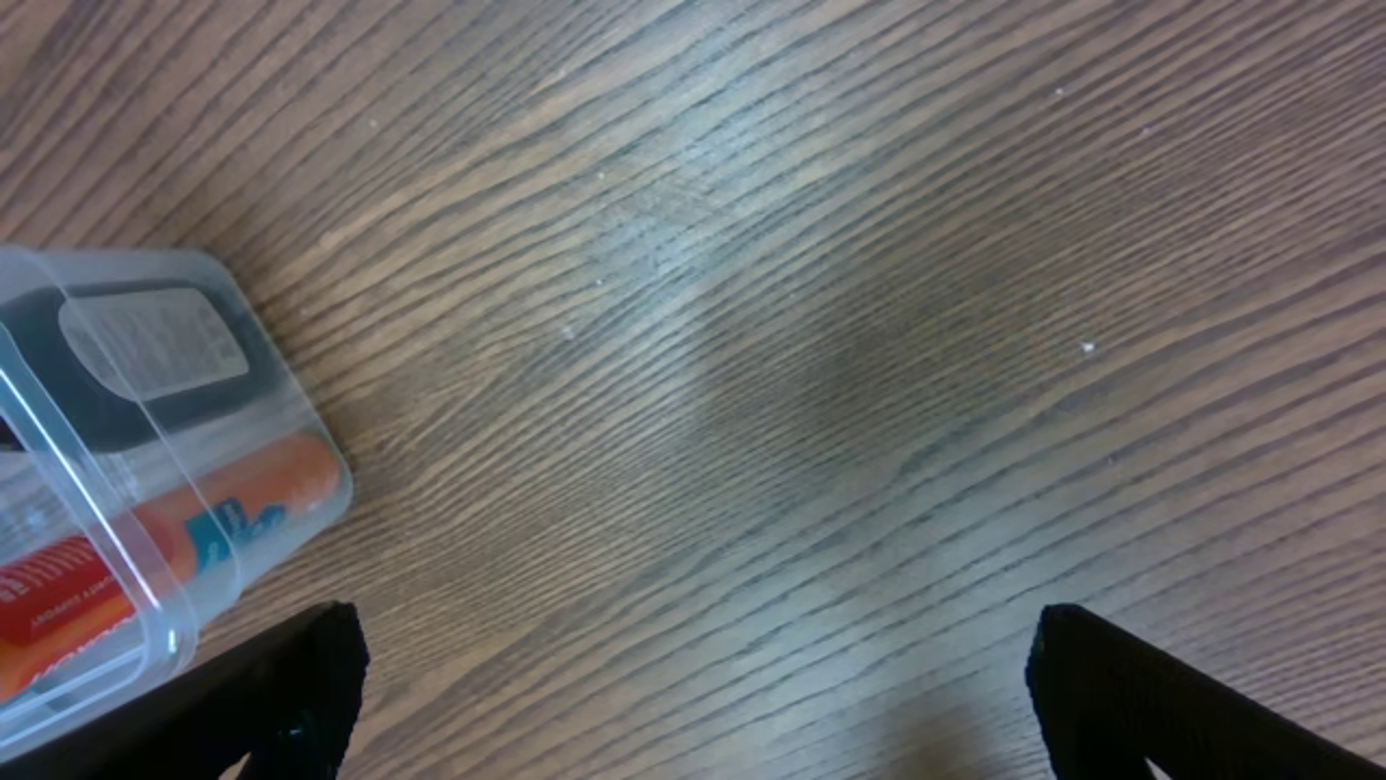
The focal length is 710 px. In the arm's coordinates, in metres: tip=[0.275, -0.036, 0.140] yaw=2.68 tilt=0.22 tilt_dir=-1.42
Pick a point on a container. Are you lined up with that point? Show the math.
Container: at (176, 477)
Where the gripper would land: (744, 381)
Gap right in the picture ≈ -0.155 m
Gap up in the picture ≈ -0.017 m
Picture right, in the arm's axes = (cos(yaw), sin(yaw)) = (cos(2.68), sin(2.68)) = (-0.895, 0.445)
Picture up, in the arm's axes = (-sin(yaw), cos(yaw)) = (-0.445, -0.895)
Move = gap right × picture right + gap up × picture up = -0.155 × (-0.895, 0.445) + (-0.017) × (-0.445, -0.895) = (0.146, -0.054) m
New position = tip + move = (0.275, -0.036) + (0.146, -0.054) = (0.421, -0.090) m
Distance to move = √(0.146² + (-0.054)²) = 0.156 m
Lined up (within 0.02 m)? 0.156 ≥ 0.02, so no
